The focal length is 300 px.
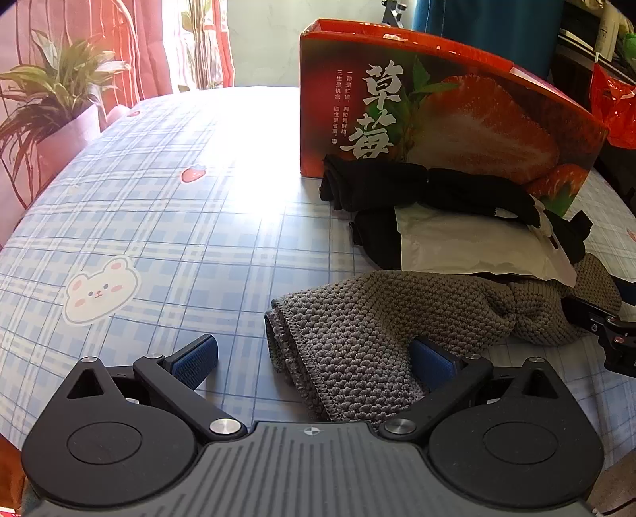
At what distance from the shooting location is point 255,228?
0.711 feet

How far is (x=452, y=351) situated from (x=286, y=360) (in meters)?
0.086

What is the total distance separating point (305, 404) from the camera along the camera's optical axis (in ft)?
0.413

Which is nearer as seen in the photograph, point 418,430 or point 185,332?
point 418,430

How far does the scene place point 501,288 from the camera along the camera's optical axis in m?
0.157

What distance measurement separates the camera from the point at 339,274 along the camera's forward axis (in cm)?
19.4

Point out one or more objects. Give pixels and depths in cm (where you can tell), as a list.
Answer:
- potted plant (59,91)
- grey knitted cloth (357,330): 13.5 cm
- checked tablecloth (158,222): 21.8 cm

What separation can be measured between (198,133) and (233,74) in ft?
2.446

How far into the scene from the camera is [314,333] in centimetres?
13.4

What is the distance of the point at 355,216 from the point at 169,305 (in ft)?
0.468

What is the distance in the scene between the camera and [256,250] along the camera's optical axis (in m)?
0.204

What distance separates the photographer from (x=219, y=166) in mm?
272

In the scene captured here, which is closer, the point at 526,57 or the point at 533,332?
the point at 533,332

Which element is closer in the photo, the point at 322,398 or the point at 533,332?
the point at 322,398

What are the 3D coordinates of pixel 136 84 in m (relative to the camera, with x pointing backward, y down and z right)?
(-0.428, -0.366, -0.353)

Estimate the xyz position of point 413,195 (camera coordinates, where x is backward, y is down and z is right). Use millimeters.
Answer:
(-207, -54, 74)

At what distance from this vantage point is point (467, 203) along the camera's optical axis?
19.5cm

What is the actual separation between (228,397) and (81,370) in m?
0.083
